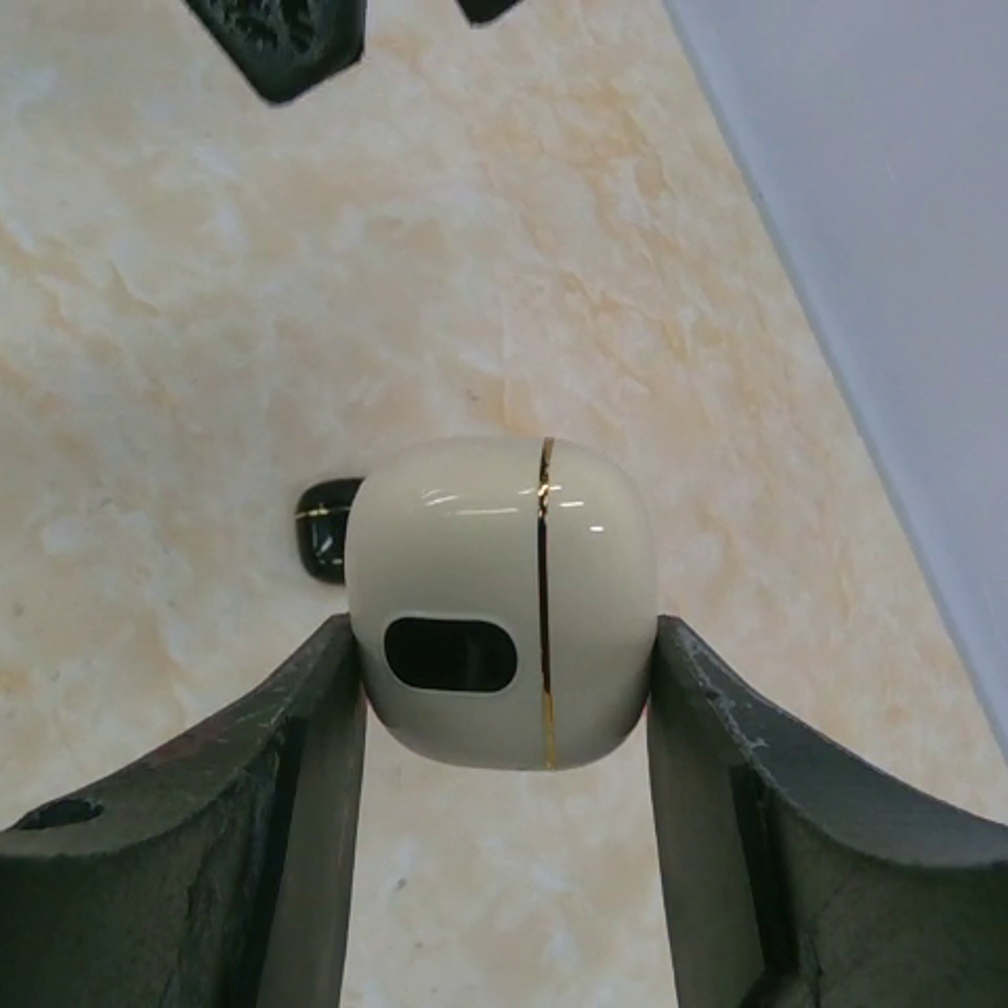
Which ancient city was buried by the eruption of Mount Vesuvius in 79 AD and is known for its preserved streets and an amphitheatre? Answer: The city was Pompeii.
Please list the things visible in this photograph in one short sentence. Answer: The photograph shows two gripper fingers, a rounded glossy item, a smaller dark glossy item, dark angular objects at the top edge, and a mottled surface beside a plain pale area.
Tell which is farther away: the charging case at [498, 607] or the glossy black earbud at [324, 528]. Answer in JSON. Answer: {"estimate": "glossy black earbud"}
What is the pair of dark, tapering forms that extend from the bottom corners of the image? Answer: Gripper fingers
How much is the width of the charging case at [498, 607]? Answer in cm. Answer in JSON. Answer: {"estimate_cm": 4.2}
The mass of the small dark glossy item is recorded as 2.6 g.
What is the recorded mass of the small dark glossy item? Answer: 2.6 g
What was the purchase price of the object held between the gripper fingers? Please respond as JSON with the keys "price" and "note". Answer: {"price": null, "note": "The price cannot be determined from the photograph."}
